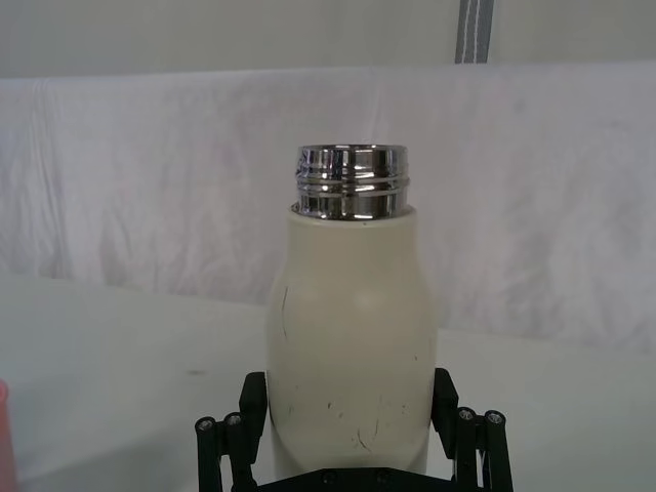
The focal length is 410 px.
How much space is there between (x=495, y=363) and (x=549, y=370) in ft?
0.169

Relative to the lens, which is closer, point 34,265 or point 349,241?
point 349,241

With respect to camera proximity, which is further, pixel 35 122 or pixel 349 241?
pixel 35 122

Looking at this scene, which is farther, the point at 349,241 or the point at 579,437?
the point at 579,437

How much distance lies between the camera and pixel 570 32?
61.0cm

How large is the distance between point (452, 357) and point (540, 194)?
0.725 feet

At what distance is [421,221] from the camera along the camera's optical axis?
51.8 centimetres

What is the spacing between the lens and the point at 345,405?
13.6 centimetres

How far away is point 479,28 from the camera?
24.82 inches

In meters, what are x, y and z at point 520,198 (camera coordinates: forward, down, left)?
(0.481, -0.065, -0.225)

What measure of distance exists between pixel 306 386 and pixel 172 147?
21.09 inches

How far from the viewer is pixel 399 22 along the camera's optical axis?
26.51 inches

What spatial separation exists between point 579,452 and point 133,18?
987 mm

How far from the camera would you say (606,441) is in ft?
1.016

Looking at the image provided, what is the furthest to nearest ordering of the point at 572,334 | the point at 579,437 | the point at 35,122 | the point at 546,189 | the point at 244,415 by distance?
the point at 35,122 → the point at 572,334 → the point at 546,189 → the point at 579,437 → the point at 244,415

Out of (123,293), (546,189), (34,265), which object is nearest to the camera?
(546,189)

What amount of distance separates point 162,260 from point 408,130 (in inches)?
16.76

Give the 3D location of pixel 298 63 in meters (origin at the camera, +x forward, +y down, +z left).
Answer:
(0.744, -0.351, 0.062)

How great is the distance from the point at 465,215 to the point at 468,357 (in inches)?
6.92

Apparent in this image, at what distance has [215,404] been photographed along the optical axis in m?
0.351

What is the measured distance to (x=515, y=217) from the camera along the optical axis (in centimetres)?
48.8

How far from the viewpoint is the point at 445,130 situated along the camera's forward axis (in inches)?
18.95

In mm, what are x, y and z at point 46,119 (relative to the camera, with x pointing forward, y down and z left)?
(627, -209, 448)
